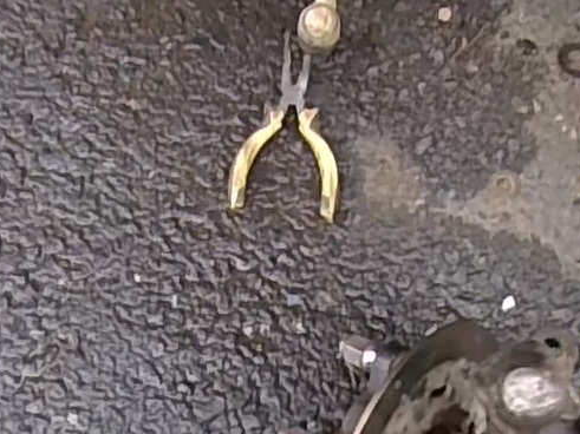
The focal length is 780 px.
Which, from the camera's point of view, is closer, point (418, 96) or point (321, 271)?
point (321, 271)

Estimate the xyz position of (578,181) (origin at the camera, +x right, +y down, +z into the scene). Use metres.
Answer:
(0.236, -0.030, 0.635)

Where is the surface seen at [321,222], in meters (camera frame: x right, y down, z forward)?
(0.025, 0.004, 0.616)

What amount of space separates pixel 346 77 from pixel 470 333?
10.95 inches

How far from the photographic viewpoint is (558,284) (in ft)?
1.983

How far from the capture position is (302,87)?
0.634 metres

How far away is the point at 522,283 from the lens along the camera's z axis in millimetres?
603

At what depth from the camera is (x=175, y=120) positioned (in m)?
0.648

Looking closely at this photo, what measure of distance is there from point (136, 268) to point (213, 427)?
13.4cm

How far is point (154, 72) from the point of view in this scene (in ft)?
2.182

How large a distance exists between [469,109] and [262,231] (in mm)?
207

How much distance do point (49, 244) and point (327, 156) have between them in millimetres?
227

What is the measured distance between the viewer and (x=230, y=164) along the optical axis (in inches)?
24.85

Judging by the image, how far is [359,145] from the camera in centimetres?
64.3

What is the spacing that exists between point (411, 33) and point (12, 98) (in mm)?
345

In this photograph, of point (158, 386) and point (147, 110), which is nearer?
point (158, 386)

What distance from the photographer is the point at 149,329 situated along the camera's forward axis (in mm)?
581

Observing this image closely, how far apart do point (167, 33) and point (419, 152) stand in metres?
0.242

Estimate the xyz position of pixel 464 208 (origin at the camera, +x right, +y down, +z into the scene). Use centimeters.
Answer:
(14.1, -0.7, 62.6)

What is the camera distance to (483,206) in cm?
62.6
